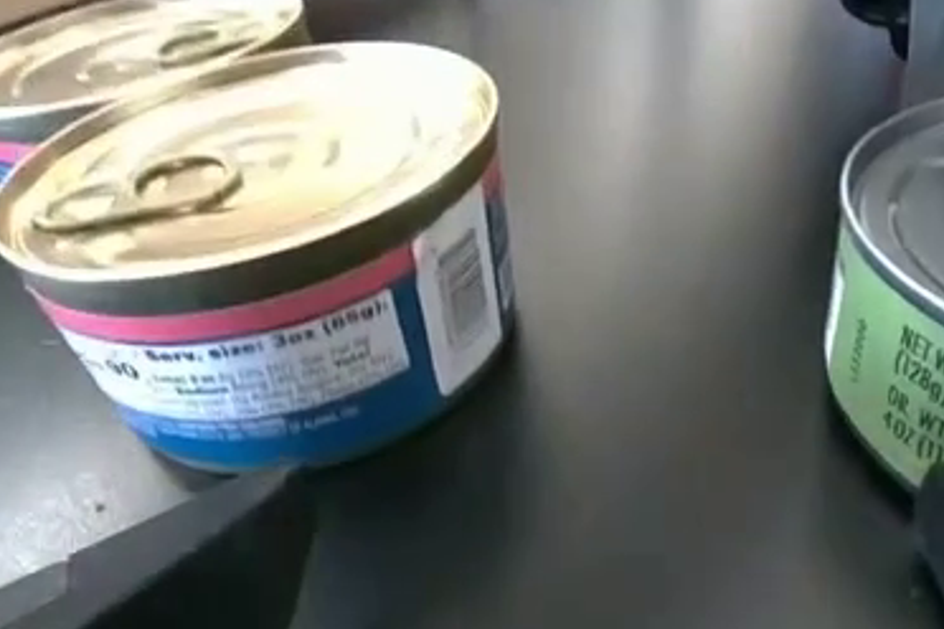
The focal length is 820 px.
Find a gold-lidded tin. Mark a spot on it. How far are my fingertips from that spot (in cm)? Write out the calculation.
Where the fingertips would meet: pixel (626, 491), depth ≈ 11.0 cm
Gold-lidded tin: pixel (247, 229), depth ≈ 11.3 cm
Forward = object depth - fingertip depth = 11.3 - 11.0 = 0.3 cm
Right of the fingertips ≈ -5.2 cm
Down from the fingertips ≈ -3.5 cm
Total distance = sqrt(forward^2 + right^2 + down^2) = sqrt(0.3^2 + (-5.2)^2 + (-3.5)^2) = 6.3 cm
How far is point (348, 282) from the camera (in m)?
0.12
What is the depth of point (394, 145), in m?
0.13
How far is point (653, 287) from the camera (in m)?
0.16
